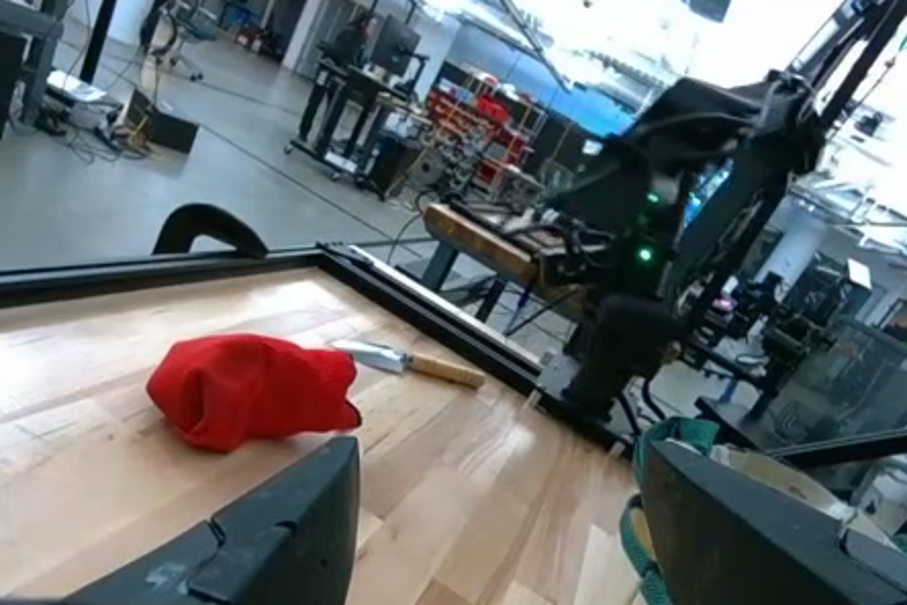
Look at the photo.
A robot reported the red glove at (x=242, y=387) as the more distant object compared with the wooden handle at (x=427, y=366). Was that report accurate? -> no
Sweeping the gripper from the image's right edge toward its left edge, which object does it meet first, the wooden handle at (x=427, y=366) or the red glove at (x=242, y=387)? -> the wooden handle
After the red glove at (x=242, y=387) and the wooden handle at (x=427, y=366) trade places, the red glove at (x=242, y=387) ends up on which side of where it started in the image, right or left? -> right
